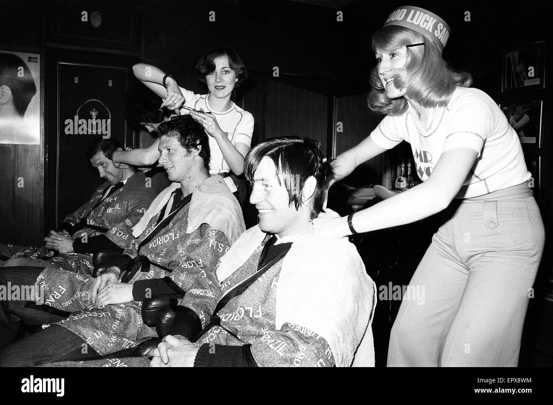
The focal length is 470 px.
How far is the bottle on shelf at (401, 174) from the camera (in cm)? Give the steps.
Opposite edges: (401, 159), (400, 190)
True size ≈ 31.4 cm
Size in the image = sqrt((401 - 400)^2 + (190 - 159)^2) = 31 px
Depth = focal length * true size / size in the image = 470 * 31.4 / 31 = 476.1 cm
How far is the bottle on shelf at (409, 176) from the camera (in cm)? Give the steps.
Opposite edges: (409, 159), (410, 188)
True size ≈ 29.4 cm
Size in the image = sqrt((410 - 409)^2 + (188 - 159)^2) = 29 px
Depth = focal length * true size / size in the image = 470 * 29.4 / 29 = 476.5 cm
